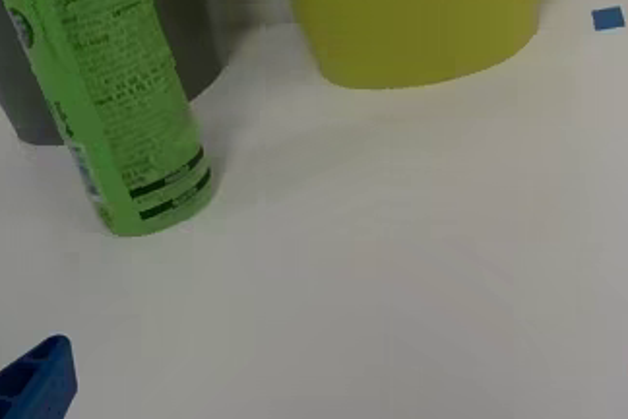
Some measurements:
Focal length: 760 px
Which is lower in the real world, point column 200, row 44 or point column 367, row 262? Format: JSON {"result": "point column 367, row 262"}
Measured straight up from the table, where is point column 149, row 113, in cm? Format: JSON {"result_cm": 6.1}
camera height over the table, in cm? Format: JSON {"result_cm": 18.9}
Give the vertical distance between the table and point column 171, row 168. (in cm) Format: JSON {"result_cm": 3.1}
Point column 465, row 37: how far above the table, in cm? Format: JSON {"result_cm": 2.5}
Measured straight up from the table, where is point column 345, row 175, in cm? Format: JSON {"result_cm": 0.0}
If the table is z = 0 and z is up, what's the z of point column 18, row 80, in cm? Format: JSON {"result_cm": 5.0}
